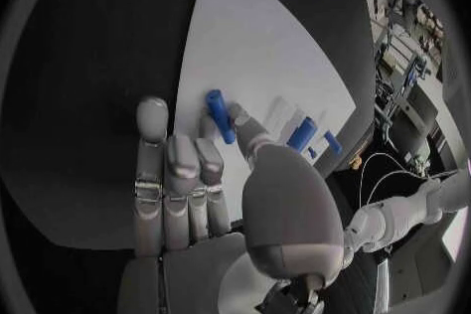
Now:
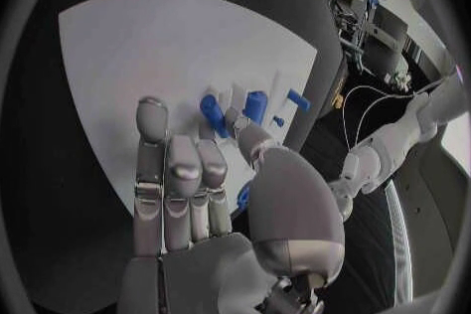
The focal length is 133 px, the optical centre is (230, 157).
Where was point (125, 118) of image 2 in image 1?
[216, 81]
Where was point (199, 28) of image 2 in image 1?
[291, 48]
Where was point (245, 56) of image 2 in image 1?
[310, 86]
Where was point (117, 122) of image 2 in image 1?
[208, 80]
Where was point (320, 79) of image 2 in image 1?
[350, 133]
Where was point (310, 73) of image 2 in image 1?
[345, 123]
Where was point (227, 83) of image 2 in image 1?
[291, 101]
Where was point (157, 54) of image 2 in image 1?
[260, 48]
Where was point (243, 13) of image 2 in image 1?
[319, 53]
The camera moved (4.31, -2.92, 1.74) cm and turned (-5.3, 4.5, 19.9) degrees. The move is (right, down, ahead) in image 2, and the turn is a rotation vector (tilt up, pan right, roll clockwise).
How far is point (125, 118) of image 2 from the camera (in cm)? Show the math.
In image 1: (216, 81)
Lens distortion: too large to triangulate
Estimated depth ≈ 8.4 cm
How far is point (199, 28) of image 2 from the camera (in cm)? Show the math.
In image 1: (291, 48)
Lens distortion: too large to triangulate
Estimated depth ≈ 8.6 cm
